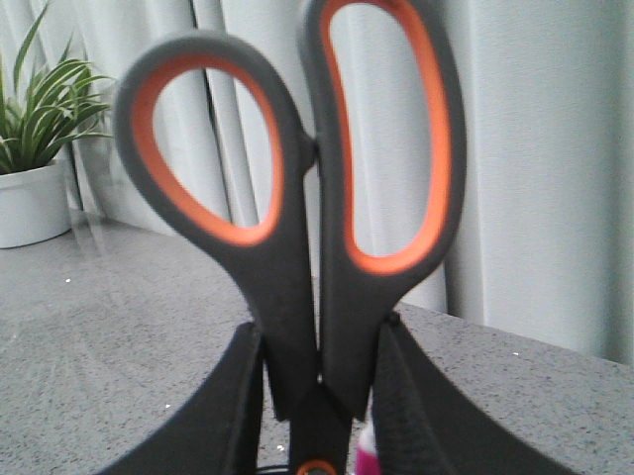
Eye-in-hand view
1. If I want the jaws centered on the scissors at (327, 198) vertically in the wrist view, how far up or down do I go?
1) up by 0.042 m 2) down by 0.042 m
1
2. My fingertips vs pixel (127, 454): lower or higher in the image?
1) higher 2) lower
1
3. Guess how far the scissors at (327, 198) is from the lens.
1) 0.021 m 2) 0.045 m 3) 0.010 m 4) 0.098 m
4
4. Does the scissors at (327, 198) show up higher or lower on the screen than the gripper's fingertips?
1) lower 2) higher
2
